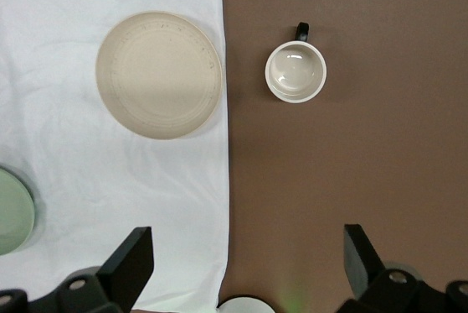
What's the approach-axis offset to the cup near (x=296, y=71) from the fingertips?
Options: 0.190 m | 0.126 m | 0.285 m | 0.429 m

0.429 m

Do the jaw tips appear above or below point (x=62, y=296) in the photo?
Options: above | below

above

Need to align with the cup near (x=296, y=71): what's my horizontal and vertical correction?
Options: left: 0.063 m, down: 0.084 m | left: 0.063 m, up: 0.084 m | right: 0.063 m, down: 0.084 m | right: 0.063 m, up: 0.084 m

right: 0.063 m, up: 0.084 m

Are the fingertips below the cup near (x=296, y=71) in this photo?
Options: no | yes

yes

